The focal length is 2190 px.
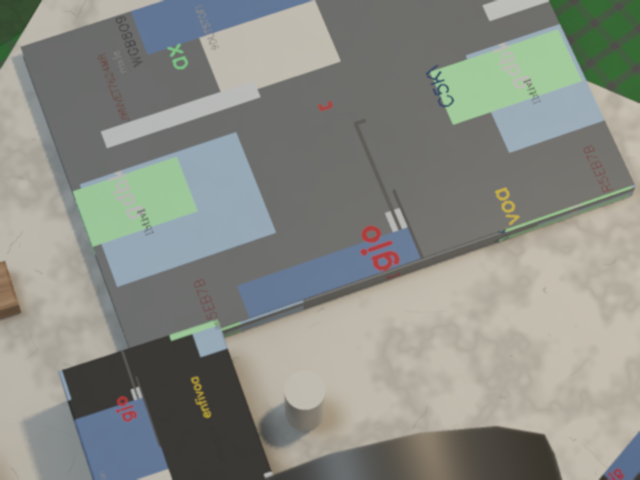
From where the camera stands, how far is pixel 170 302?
95.7 centimetres

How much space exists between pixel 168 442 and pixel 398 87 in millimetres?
205

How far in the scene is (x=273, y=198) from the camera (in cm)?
97.6

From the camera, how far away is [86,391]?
0.910m

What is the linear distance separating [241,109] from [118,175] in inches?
2.51

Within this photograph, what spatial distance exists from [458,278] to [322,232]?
2.52 inches

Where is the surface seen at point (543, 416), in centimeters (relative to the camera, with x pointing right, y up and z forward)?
(9.7, -7.7, 95.0)

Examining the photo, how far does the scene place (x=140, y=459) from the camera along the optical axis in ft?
2.949

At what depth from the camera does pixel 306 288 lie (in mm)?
960

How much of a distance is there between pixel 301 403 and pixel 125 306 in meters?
0.094

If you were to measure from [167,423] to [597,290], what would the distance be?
0.205 metres

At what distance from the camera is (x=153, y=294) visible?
958mm

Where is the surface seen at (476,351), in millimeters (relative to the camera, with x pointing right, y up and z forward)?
(69, -49, 961)

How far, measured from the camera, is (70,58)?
1.001m

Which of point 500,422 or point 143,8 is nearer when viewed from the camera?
point 500,422

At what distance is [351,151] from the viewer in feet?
3.232

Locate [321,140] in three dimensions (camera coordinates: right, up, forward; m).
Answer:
(0.001, 0.045, 0.987)

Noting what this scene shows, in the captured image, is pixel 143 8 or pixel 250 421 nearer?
pixel 250 421

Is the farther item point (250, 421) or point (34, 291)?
point (34, 291)

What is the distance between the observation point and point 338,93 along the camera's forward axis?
99.6 centimetres

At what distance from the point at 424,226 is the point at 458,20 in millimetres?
105
